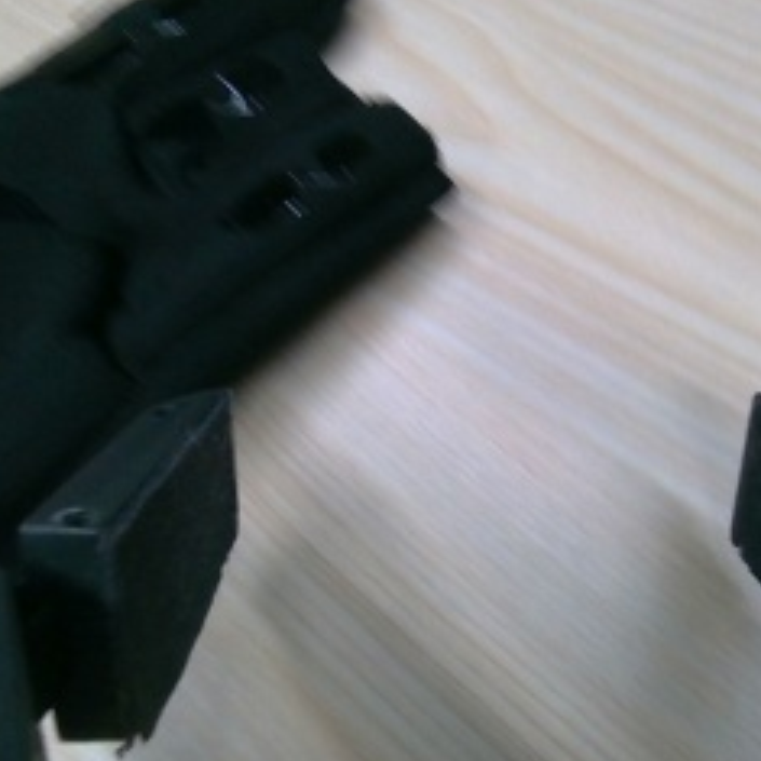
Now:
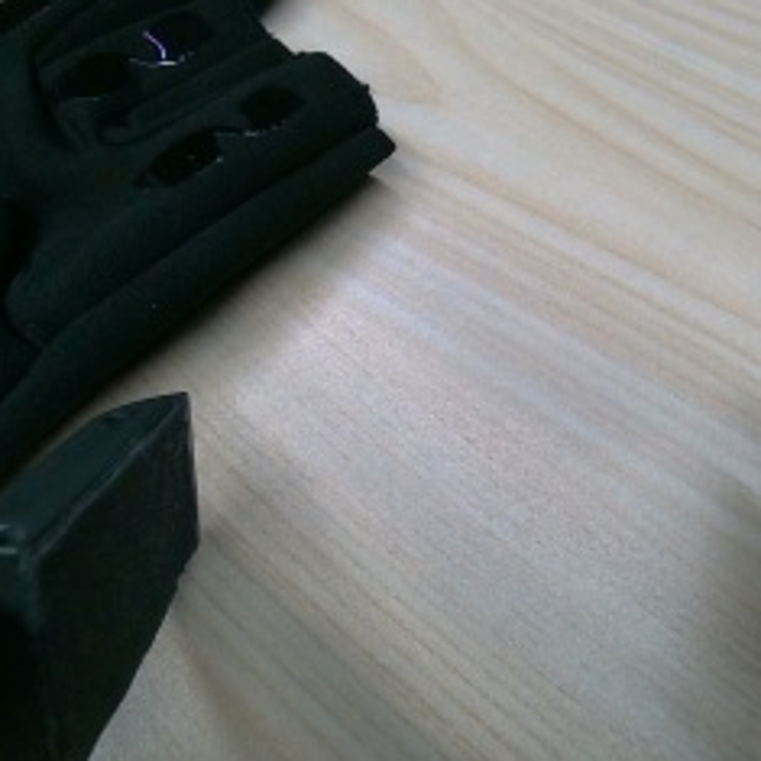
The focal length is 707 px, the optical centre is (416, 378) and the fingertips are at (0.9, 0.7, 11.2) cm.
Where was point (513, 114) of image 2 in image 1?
[564, 153]
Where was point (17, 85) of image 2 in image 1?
[106, 131]
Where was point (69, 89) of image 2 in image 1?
[153, 133]
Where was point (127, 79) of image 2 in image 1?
[206, 124]
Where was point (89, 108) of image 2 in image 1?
[171, 152]
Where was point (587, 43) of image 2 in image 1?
[634, 82]
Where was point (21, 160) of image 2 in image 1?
[112, 202]
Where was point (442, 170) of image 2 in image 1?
[497, 207]
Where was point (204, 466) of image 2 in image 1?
[287, 491]
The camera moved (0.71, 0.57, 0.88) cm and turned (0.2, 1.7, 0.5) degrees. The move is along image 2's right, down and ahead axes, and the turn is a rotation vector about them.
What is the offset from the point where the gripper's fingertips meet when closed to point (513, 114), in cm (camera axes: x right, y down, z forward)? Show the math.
In image 1: (564, 153)
Lens distortion: small
With the camera's turn undone = (564, 153) rotated by (-0.2, -1.7, -0.5) degrees = (540, 156)
Disparity in y = 156 - 114 = 42 px
Pixels from centre = 156 - 378 = -222 px
Depth = (focal length * move down - pixels from centre * move ahead) / disparity = (707 * 0.57 - (-222) * 0.88) / 42 = (402.99 - (-195.36)) / 42 = 598.35 / 42 = 14.2 cm
Right of the camera = (x - centre x) * depth / focal length = (513 - 416) * 14.2 / 707 = 1.9 cm
Down from the camera = (y - centre y) * depth / focal length = (114 - 378) * 14.2 / 707 = -5.3 cm
Offset = (right, down, depth) - fingertips = (1.9, -5.3, 14.2) - (0.9, 0.7, 11.2) = (1.0, -6.0, 3.0) cm
Is that point where the fingertips would close? no
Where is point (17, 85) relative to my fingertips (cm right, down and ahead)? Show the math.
In image 1: (106, 131)
Lens distortion: small
With the camera's turn undone = (106, 131) rotated by (-0.2, -1.7, -0.5) degrees = (79, 133)
Disparity in x = 79 - 17 = 62 px
Pixels from centre = 79 - 416 = -337 px
Depth = (focal length * move right - pixels from centre * move ahead) / disparity = (707 * 0.71 - (-337) * 0.88) / 62 = (501.97 - (-296.56)) / 62 = 798.53 / 62 = 12.9 cm
Right of the camera = (x - centre x) * depth / focal length = (17 - 416) * 12.9 / 707 = -7.3 cm
Down from the camera = (y - centre y) * depth / focal length = (85 - 378) * 12.9 / 707 = -5.3 cm
Offset = (right, down, depth) - fingertips = (-7.3, -5.3, 12.9) - (0.9, 0.7, 11.2) = (-8.2, -6.0, 1.7) cm
Is that point where the fingertips would close? no
